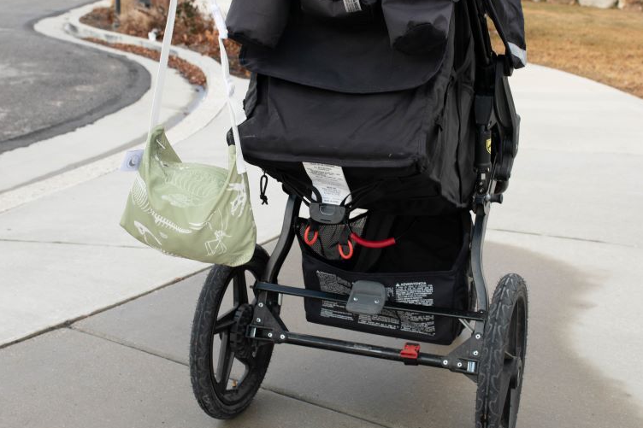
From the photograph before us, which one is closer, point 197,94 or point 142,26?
point 197,94

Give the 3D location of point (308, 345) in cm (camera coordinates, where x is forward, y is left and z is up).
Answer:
(305, 4, -43)

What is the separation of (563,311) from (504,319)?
5.18 ft

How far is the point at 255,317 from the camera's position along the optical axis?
3.14 metres

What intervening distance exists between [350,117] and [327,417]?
1164 millimetres

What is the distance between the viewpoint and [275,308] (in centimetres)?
318

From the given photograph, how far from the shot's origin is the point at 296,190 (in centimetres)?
302

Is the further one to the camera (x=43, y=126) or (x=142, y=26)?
(x=142, y=26)

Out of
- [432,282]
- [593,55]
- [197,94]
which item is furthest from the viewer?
[593,55]

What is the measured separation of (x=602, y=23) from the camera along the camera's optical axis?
17.4 metres

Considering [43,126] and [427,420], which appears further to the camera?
[43,126]

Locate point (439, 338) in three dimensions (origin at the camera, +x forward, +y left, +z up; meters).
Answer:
(3.13, -0.40, -0.42)

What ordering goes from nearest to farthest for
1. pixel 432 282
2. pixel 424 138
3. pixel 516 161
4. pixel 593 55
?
pixel 424 138, pixel 432 282, pixel 516 161, pixel 593 55

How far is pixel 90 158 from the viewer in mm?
7022

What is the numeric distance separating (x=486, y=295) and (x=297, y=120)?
83 cm

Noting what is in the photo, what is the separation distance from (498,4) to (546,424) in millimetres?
1457

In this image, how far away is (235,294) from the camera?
3.20 m

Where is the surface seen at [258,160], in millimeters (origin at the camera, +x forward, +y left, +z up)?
(2794, 190, 163)

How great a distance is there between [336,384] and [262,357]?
1.16 ft

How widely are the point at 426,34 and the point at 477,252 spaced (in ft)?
2.69

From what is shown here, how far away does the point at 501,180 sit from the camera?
3.41 meters

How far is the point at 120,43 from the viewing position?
13.7 m

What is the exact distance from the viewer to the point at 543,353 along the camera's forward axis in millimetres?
3812
